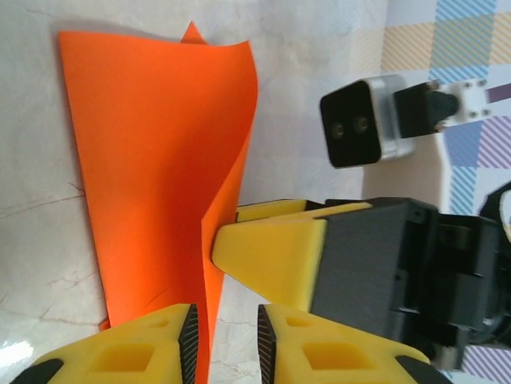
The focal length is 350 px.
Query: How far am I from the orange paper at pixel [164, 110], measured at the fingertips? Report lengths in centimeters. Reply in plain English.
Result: Measured at the fingertips, my distance to the orange paper at pixel [164, 110] is 8.1 cm.
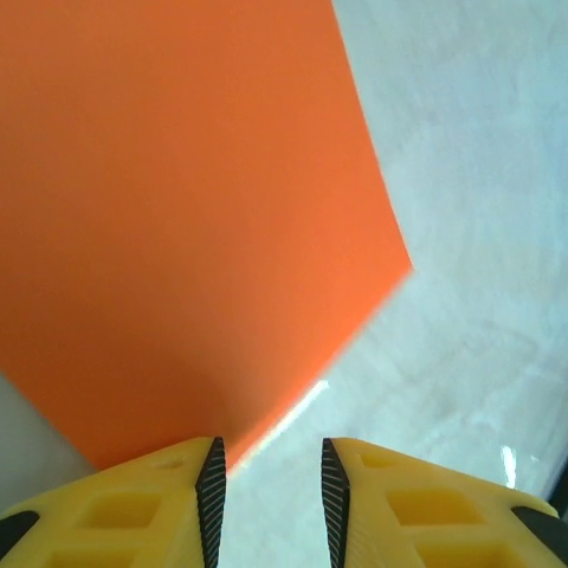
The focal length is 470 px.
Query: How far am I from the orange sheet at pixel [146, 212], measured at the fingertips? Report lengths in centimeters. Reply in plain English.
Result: Measured at the fingertips, my distance to the orange sheet at pixel [146, 212] is 5.4 cm.
